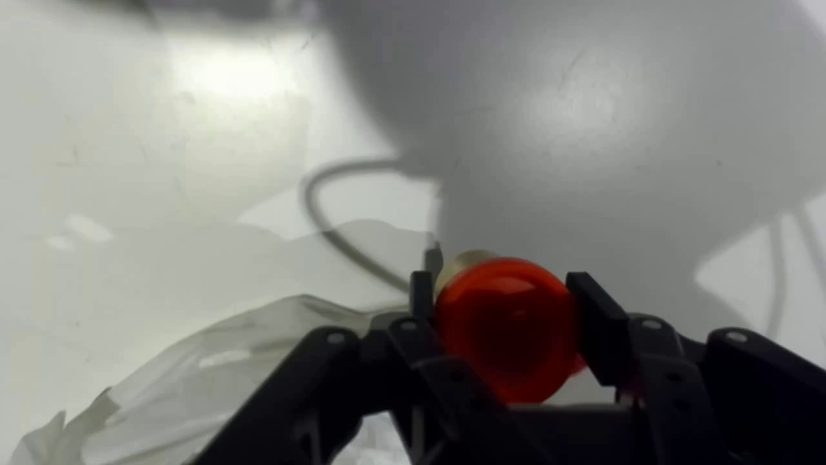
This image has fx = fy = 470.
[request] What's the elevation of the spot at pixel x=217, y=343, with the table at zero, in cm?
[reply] Its height is 2.9 cm.
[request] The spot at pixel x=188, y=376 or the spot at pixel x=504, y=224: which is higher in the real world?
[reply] It's the spot at pixel x=188, y=376.
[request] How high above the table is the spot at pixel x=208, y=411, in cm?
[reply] Its height is 5.9 cm.
